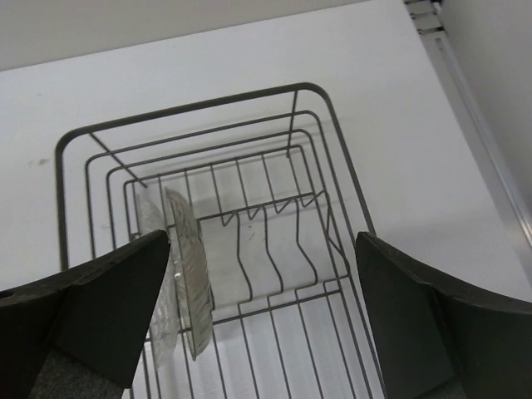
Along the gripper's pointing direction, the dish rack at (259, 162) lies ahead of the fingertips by 207 millimeters.
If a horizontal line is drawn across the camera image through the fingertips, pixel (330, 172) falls above it.
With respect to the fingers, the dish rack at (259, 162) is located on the left.
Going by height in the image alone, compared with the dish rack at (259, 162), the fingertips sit lower.
